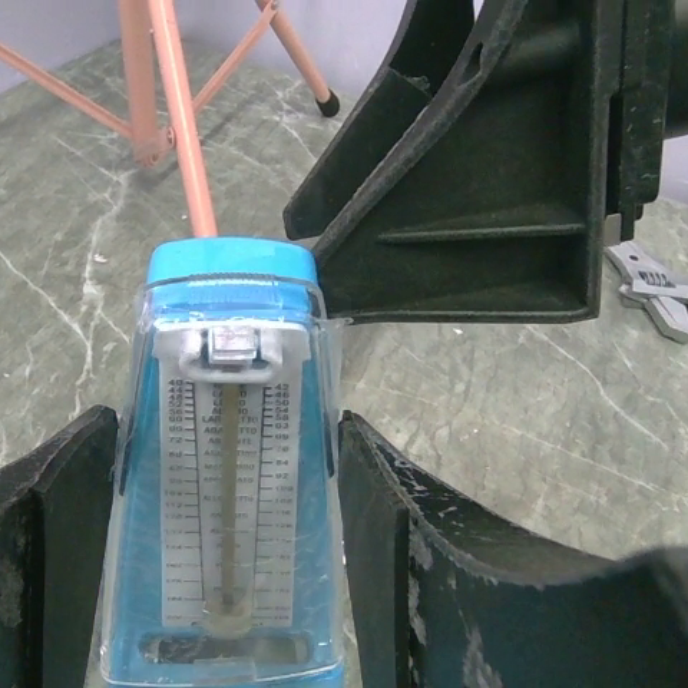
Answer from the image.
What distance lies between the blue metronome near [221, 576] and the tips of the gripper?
3.7 centimeters, roughly.
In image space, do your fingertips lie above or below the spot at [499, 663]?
In the photo, the fingertips are above the spot at [499, 663].
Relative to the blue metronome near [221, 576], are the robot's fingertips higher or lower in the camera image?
The robot's fingertips are higher in the camera image.
